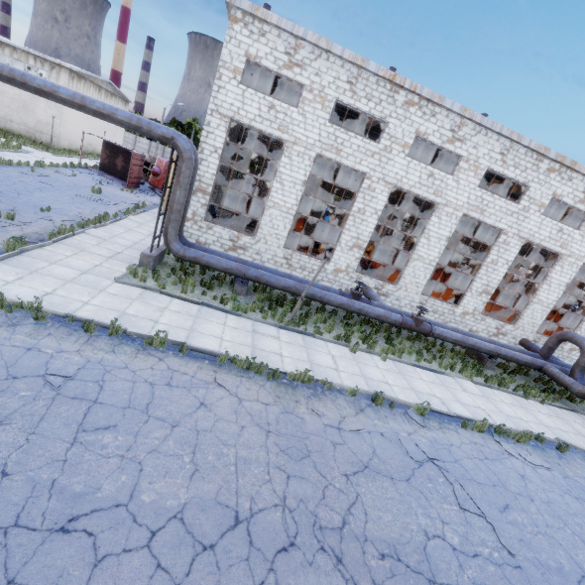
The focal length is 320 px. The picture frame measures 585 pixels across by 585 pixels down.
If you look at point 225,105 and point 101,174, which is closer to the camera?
point 225,105

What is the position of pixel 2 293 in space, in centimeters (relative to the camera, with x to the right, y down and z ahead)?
(-689, 4, 735)

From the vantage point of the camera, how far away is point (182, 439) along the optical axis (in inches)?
234

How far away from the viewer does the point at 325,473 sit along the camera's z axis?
254 inches

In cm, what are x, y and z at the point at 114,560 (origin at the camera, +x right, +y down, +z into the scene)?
(-227, 342, 389)

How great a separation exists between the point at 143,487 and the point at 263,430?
2.67 m

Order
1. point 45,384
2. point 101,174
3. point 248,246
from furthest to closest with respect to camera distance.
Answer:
point 101,174 > point 248,246 > point 45,384

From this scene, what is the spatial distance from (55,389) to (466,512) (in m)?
8.88

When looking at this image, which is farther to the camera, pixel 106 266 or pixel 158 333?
pixel 106 266

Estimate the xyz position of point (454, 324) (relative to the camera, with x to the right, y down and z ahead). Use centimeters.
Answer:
(1047, 212, 2078)

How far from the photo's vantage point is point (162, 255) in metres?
14.0

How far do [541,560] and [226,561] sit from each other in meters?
6.50

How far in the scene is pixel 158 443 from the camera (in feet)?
18.6

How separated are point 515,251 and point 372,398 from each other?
15.7m

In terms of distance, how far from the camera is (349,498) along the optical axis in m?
6.09

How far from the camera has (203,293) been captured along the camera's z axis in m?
12.4

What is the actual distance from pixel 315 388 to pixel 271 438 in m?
2.74

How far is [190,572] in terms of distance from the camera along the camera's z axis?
4068 millimetres

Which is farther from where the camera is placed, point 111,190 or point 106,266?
point 111,190

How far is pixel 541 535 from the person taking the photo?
7031 millimetres

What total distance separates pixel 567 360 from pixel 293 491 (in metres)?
25.8

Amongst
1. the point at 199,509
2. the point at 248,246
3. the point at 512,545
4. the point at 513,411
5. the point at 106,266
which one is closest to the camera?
the point at 199,509

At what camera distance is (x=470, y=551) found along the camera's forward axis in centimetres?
597
